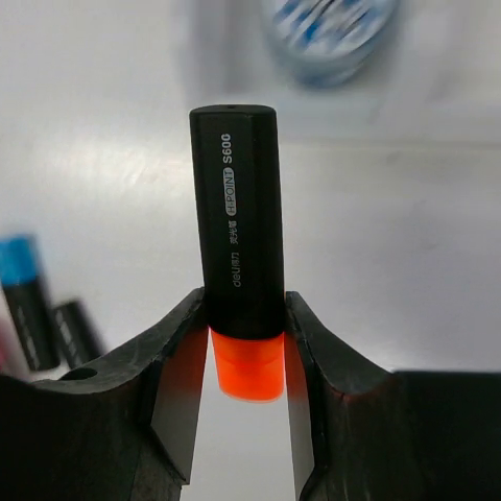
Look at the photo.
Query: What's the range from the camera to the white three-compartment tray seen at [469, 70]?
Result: That's 0.257 metres.
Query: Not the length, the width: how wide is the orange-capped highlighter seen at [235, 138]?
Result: My estimate is 0.025 metres.
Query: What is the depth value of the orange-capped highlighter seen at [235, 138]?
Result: 0.109 metres or so.
